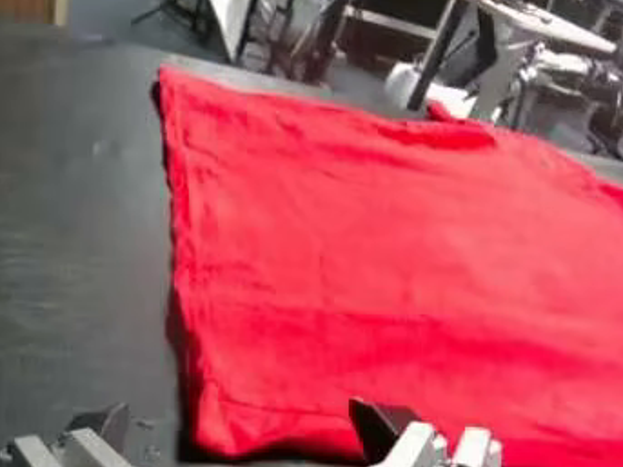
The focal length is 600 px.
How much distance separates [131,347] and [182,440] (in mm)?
53

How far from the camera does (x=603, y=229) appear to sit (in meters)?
0.58

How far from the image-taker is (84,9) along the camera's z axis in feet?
10.29

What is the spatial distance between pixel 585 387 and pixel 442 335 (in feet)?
0.29

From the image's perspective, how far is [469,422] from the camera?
0.969 feet

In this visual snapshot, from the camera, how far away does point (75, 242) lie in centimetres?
30.6

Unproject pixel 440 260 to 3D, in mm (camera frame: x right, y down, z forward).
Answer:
(86, 19, 426)

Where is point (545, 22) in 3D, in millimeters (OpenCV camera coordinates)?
(602, -548, 1713)

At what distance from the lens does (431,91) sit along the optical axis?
2.95m

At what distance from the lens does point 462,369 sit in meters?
0.33

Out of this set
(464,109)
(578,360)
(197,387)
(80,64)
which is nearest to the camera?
(197,387)

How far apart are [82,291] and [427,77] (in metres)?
2.40

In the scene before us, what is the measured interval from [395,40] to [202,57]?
1452mm

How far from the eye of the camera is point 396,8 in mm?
3923

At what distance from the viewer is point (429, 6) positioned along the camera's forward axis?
389.8cm

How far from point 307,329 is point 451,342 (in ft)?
0.28

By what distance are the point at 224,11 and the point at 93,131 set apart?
2883mm

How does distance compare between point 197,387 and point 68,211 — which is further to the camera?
point 68,211

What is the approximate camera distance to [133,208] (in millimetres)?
353

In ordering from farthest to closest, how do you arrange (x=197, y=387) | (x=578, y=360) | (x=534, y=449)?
(x=578, y=360) → (x=534, y=449) → (x=197, y=387)

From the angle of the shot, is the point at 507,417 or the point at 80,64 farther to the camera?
the point at 80,64

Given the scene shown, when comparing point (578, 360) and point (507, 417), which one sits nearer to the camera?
point (507, 417)

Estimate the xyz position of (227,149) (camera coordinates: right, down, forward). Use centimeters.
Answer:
(-6.5, -6.3, 45.6)
